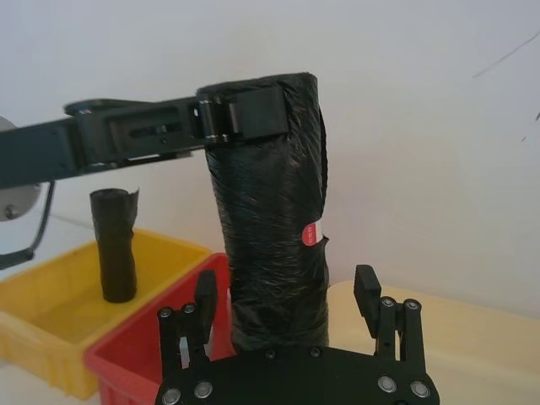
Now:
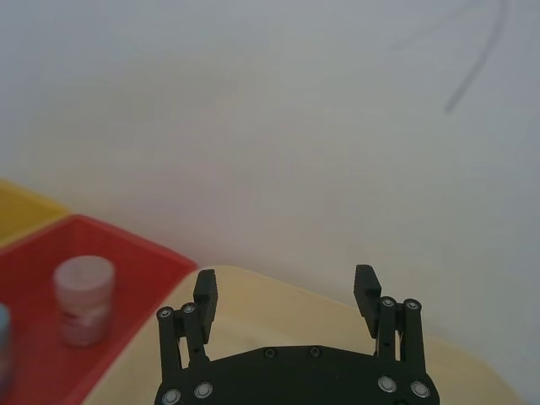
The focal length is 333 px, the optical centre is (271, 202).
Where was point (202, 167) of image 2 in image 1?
[345, 213]
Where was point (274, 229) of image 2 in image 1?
[415, 263]
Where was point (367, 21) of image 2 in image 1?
[493, 80]
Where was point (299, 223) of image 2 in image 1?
[440, 256]
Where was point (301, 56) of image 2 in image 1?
[434, 115]
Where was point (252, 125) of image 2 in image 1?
[391, 174]
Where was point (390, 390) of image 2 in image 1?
on the gripper
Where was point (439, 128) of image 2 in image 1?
out of view
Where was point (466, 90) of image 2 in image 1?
out of view
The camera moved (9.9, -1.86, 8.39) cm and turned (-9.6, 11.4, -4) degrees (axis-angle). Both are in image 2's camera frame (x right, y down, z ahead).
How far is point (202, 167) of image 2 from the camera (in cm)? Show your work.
In image 1: (345, 213)
Lens distortion: small
Without the rotation = (345, 213) rotated by (9.6, -11.4, 4) degrees = (279, 160)
Disparity in x = 279 - 202 = 77 px
Pixels from centre = 279 - 271 = 8 px
Depth = (focal length * move right - pixels from centre * move ahead) / disparity = (333 * 9.9 - 8 * 8.39) / 77 = (3296.7 - 67.12) / 77 = 3229.58 / 77 = 41.9 cm
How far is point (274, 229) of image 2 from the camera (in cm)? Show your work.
In image 1: (415, 263)
Lens distortion: small
Without the rotation = (415, 263) rotated by (9.6, -11.4, 4) degrees = (338, 211)
Disparity in x = 338 - 274 = 64 px
Pixels from centre = 338 - 271 = 67 px
Depth = (focal length * move right - pixels from centre * move ahead) / disparity = (333 * 9.9 - 67 * 8.39) / 64 = (3296.7 - 562.13) / 64 = 2734.57 / 64 = 42.7 cm
